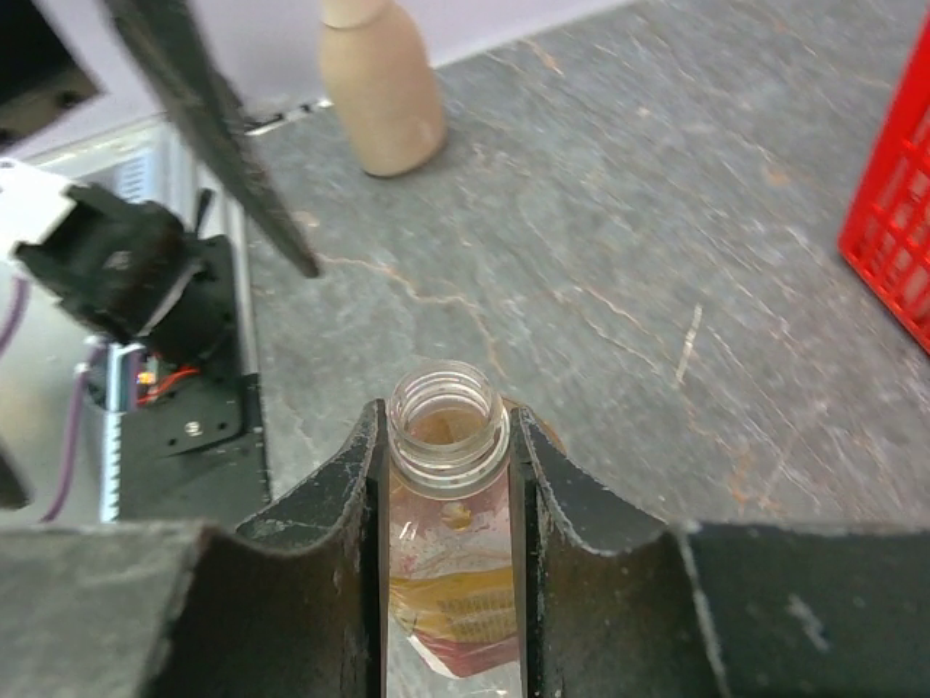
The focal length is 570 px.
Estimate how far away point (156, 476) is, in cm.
41.9
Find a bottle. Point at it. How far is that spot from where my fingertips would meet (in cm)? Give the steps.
Where the fingertips would meet: at (454, 418), depth ≈ 14.9 cm
Bottle: at (379, 80), depth ≈ 43.0 cm
Ahead = object depth − fingertip depth = 43.0 − 14.9 = 28.1 cm
Right of the fingertips ≈ -6.1 cm
Down from the fingertips ≈ -22.3 cm
Straight-line distance = √(ahead² + right² + down²) = √(28.1² + (-6.1)² + (-22.3)²) = 36.4 cm
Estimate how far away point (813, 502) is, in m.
0.338
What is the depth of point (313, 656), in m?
0.062
